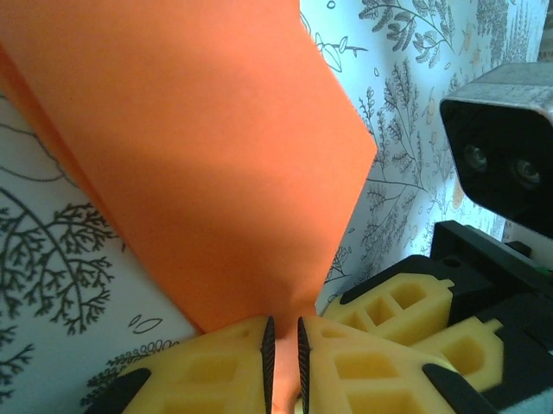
The orange paper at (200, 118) lies to the gripper's left.
Going by the hand-eye camera, the hand must shift toward the orange paper up.
